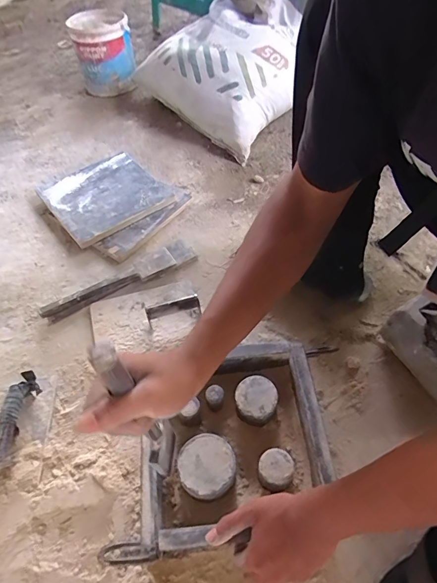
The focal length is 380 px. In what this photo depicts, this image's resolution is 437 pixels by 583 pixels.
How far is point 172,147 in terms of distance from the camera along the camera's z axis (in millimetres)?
1074

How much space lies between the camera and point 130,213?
87.2 cm

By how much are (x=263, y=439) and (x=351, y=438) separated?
0.530 ft

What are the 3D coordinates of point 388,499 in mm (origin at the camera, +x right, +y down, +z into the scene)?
(135, 165, 305)

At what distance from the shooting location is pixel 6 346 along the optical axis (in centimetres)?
72.3

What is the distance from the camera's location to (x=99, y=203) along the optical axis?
897 millimetres

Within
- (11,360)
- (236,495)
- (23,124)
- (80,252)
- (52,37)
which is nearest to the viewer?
(236,495)

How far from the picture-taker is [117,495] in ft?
1.85

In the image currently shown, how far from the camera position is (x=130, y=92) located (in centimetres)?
124.2

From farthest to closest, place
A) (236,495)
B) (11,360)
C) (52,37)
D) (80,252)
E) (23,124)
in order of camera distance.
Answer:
(52,37), (23,124), (80,252), (11,360), (236,495)

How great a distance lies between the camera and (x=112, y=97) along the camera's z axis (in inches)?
48.49

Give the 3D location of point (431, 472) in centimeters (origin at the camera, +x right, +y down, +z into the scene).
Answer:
(15.1, 12.8, 27.2)

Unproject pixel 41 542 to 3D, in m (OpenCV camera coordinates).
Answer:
(-0.246, 0.350, 0.536)

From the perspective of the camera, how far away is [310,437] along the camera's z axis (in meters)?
0.50

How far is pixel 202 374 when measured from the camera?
36.4 centimetres

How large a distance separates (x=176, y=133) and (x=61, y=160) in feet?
1.07

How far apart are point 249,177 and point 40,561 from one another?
2.864 feet

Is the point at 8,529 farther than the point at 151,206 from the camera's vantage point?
No

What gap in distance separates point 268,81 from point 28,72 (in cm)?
92.4

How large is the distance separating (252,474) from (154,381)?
0.28 metres

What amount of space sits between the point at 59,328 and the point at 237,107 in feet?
2.22

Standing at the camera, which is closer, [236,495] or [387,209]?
[236,495]
